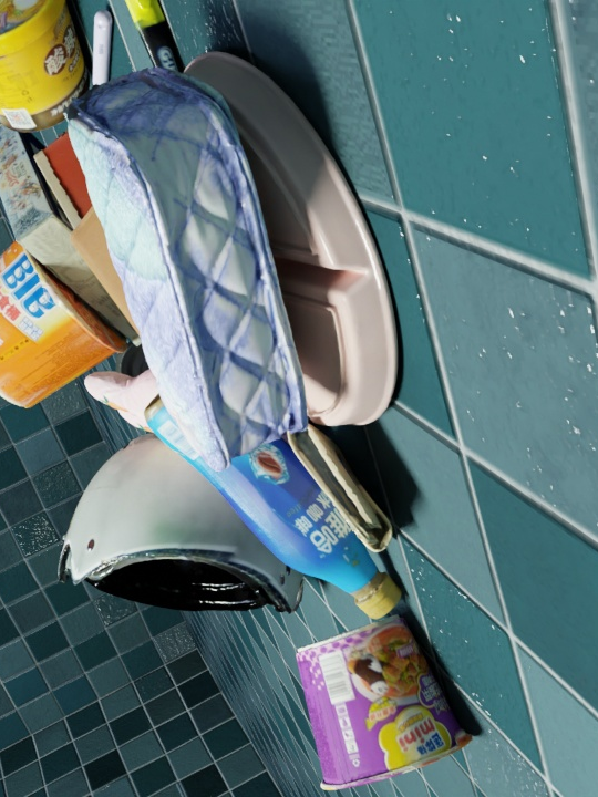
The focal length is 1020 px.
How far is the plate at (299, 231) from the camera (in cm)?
58.4
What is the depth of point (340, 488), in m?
0.623
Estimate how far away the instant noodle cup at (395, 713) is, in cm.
73.1
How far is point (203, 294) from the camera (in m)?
0.501
